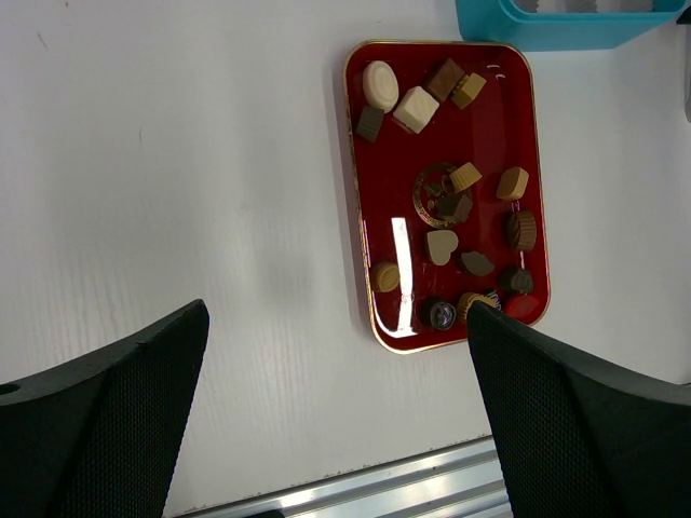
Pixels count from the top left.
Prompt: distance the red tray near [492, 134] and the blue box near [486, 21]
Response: Roughly 8.7 centimetres.

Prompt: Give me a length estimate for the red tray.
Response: Roughly 23.6 centimetres.

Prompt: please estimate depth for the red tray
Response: Roughly 36.2 centimetres.

